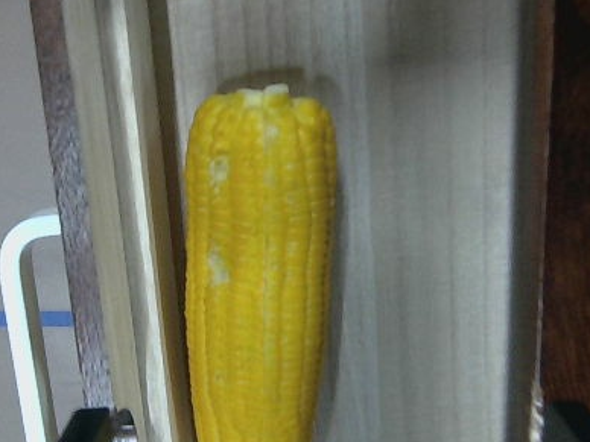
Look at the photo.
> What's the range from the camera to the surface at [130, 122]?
22.7 centimeters
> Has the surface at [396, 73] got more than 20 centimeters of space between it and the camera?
Yes
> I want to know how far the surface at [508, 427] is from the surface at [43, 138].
27.5 centimeters
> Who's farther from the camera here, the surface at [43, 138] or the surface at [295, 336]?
The surface at [43, 138]
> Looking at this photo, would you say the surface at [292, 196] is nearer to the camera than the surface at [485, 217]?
Yes
